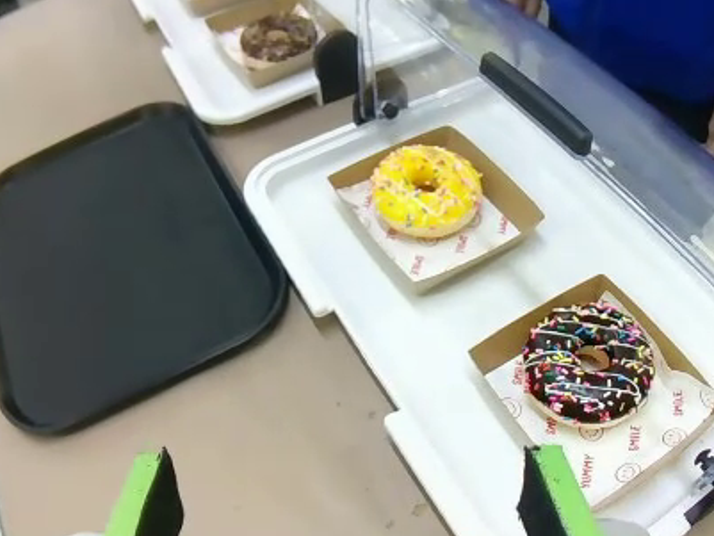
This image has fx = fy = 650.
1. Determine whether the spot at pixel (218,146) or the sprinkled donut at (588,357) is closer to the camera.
the sprinkled donut at (588,357)
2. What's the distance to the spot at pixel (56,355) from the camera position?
about 50.4 cm
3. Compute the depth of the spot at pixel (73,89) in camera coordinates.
about 74.1 cm
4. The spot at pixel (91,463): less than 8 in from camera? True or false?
false
